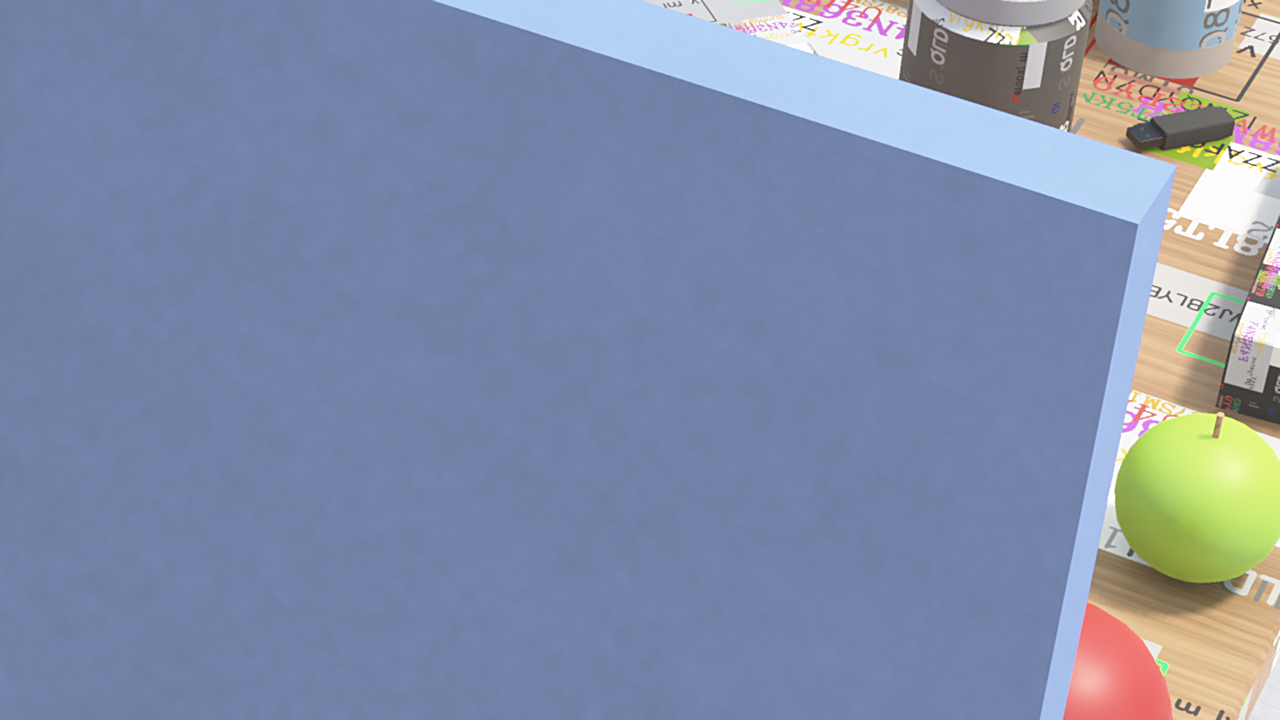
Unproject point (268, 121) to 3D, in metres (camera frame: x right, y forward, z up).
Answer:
(-0.071, 0.547, 0.046)

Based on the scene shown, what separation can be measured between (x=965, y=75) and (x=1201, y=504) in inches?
9.78

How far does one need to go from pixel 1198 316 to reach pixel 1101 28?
0.207 meters

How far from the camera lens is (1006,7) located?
114.3 centimetres

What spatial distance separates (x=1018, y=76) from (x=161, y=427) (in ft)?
2.033

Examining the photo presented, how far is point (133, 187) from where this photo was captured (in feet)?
1.884

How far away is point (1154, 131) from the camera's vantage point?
49.12 inches

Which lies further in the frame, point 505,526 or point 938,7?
point 938,7

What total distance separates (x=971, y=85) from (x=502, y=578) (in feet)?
2.037

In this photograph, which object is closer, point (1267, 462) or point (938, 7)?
point (1267, 462)

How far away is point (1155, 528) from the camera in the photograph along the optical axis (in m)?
0.998

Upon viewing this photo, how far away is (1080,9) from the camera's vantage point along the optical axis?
1167 millimetres

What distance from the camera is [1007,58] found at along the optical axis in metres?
1.154

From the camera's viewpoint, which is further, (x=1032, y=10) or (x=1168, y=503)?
(x=1032, y=10)

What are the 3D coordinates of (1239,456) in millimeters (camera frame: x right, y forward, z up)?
(210, 996, -34)

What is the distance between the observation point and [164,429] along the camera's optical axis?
611 millimetres

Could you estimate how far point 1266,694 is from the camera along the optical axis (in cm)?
223.0

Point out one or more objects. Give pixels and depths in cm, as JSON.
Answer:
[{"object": "USB stick", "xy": [1183, 129], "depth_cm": 124.5}]
